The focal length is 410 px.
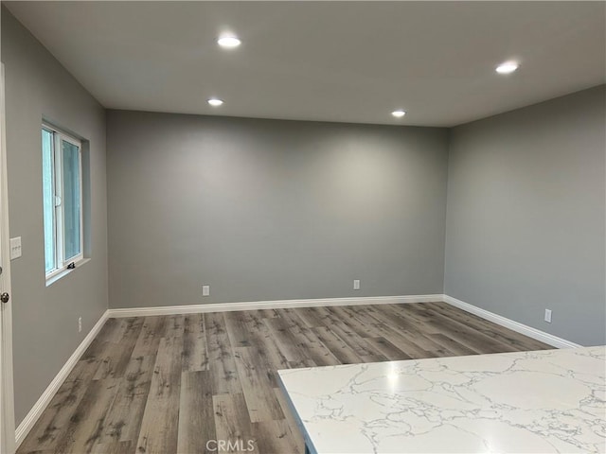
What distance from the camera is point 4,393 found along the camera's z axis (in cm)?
201

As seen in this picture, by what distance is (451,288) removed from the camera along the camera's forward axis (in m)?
5.55

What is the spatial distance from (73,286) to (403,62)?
310cm

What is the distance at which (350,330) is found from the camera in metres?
4.39

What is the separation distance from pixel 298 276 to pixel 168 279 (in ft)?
5.24

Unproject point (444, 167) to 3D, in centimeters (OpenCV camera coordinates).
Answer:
(194, -81, 558)

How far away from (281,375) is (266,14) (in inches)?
73.2

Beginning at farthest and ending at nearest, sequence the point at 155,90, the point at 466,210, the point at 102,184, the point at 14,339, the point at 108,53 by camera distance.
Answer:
the point at 466,210, the point at 102,184, the point at 155,90, the point at 108,53, the point at 14,339

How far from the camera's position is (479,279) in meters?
4.96

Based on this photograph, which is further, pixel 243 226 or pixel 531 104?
pixel 243 226

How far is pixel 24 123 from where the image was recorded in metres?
2.33

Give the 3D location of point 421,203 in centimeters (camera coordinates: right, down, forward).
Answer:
(161, -31, 553)

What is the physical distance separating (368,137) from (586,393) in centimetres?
451

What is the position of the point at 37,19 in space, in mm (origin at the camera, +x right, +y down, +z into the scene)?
(-1475, -1155, 2266)

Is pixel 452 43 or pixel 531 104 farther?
pixel 531 104

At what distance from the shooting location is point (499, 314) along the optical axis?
4621mm

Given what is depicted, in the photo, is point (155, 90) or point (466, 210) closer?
point (155, 90)

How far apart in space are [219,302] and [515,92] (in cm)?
389

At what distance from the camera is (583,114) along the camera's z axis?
359 cm

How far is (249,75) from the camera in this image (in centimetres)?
323

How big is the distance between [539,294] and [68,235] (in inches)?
176

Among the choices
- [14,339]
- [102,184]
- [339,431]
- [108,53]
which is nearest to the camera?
[339,431]

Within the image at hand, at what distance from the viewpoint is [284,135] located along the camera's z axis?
5.07 m
